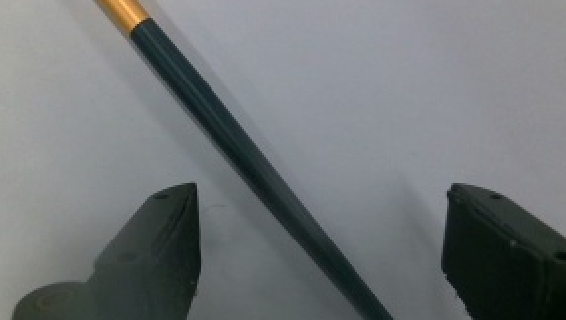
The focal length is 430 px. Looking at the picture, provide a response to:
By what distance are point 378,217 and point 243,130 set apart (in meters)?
0.04

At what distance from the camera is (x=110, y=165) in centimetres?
11.3

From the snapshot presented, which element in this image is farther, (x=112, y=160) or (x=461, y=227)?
(x=112, y=160)

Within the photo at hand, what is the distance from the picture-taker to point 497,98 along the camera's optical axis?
0.400ft

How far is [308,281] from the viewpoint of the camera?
115 millimetres

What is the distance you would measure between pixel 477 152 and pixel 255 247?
0.221 feet

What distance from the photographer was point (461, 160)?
12.0 centimetres

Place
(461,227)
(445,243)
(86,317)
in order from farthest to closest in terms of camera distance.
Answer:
(445,243)
(461,227)
(86,317)

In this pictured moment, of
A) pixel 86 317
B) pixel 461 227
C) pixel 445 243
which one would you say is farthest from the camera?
pixel 445 243

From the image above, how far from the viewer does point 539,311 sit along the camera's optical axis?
0.07 metres

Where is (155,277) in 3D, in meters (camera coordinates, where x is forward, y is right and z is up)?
(0.066, -0.020, -0.018)

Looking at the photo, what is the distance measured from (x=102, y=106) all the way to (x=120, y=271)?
6.3 cm

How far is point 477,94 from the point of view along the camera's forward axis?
12.2cm

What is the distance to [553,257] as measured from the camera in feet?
0.21

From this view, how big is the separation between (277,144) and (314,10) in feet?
0.12

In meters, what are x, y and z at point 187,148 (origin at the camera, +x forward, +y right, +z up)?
(0.115, -0.025, 0.003)

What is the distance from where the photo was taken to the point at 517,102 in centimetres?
12.2

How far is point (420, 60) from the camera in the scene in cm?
12.1

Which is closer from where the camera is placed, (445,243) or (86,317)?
(86,317)

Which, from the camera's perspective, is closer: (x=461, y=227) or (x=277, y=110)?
(x=461, y=227)

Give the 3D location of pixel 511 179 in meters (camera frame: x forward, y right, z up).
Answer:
(0.121, 0.064, -0.006)

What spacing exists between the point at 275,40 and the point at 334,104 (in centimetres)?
2.3

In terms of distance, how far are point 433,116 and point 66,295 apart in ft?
0.33
